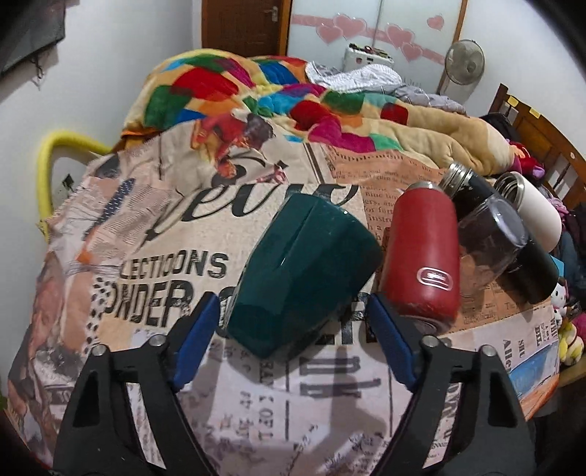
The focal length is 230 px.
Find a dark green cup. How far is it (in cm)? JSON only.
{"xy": [300, 271], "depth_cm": 10.8}
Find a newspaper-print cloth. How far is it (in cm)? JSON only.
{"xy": [154, 264], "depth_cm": 19.0}
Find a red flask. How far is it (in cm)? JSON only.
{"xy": [421, 256], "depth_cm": 12.5}
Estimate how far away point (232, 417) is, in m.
0.111
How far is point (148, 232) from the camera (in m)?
0.235
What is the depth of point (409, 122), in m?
0.541
